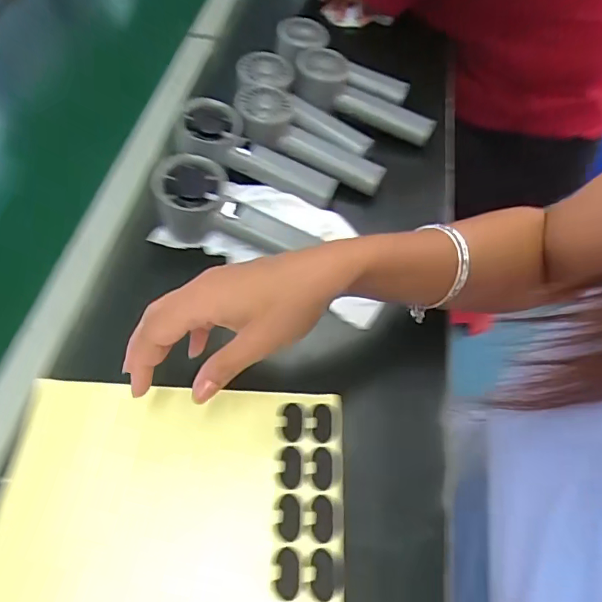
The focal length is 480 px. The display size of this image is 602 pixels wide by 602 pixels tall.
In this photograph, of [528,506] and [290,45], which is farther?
[290,45]

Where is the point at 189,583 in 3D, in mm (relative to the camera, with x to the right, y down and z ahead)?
(-68, 173, 293)

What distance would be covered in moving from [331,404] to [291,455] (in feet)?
0.156

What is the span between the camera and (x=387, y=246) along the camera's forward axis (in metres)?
0.316

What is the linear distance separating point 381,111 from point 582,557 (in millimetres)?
445

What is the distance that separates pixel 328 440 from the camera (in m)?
0.346

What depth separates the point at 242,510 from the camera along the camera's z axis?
1.041 feet

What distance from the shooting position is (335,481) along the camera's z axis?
33.1cm

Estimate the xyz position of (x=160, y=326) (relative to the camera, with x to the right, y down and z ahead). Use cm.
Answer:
(-8.4, 1.5, 28.5)

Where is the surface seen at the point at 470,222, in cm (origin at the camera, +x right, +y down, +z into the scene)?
(13.0, -6.0, 36.7)

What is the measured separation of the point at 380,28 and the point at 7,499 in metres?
0.667

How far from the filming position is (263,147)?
452mm

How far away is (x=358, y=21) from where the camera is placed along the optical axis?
0.636m

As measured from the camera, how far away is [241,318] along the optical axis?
0.281 metres

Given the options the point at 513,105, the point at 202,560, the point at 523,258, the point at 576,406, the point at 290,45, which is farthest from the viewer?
the point at 513,105

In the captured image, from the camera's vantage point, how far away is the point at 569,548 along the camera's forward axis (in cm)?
18.7

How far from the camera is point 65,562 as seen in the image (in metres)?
0.294

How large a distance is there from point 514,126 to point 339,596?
679 millimetres

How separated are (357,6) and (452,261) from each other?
451 millimetres

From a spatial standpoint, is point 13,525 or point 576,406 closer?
point 576,406

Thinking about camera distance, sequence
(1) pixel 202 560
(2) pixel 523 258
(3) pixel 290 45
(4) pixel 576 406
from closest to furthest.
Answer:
(4) pixel 576 406, (1) pixel 202 560, (2) pixel 523 258, (3) pixel 290 45

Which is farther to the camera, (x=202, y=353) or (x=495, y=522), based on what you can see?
(x=202, y=353)

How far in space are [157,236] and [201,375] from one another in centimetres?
18.1
